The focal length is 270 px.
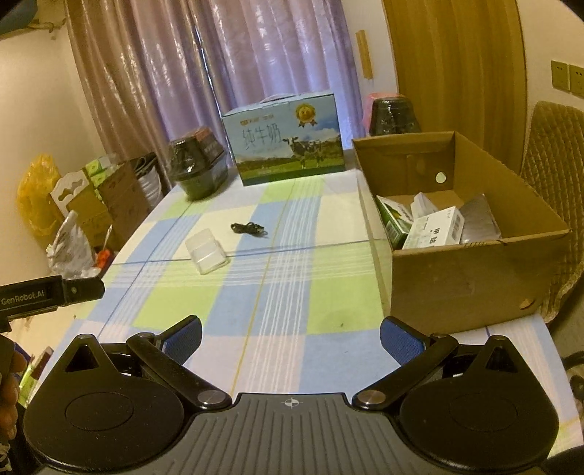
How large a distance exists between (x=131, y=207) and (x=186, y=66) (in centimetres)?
88.4

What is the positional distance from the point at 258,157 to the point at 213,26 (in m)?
1.205

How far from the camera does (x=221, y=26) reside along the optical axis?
3.644 feet

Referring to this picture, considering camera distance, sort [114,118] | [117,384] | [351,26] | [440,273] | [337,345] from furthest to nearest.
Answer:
[114,118], [351,26], [337,345], [440,273], [117,384]

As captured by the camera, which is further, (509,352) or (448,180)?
(448,180)

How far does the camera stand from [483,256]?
19.3 cm

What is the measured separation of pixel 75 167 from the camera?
1.461m

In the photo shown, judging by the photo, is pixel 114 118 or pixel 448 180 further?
pixel 114 118

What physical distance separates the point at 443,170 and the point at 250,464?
1.852ft

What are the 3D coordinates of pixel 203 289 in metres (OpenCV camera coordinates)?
(-0.143, 0.060, 0.427)

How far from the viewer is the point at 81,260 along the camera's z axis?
1009mm

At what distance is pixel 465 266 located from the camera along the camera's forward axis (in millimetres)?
202

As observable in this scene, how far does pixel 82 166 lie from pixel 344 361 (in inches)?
85.51

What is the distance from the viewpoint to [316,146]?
618 millimetres

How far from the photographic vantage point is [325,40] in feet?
3.693

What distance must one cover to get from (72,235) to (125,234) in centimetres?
29.2

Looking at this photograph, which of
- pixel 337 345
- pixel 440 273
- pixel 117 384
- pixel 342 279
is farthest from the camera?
pixel 342 279

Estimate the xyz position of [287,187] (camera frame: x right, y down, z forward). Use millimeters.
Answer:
(-10, -158, 650)

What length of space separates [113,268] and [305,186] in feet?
1.632

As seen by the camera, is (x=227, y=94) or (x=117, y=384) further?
(x=227, y=94)

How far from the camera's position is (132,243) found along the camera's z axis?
2.016 ft

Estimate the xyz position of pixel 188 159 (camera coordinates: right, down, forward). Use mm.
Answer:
(-257, -235, 626)

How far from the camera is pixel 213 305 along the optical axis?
39.4 cm
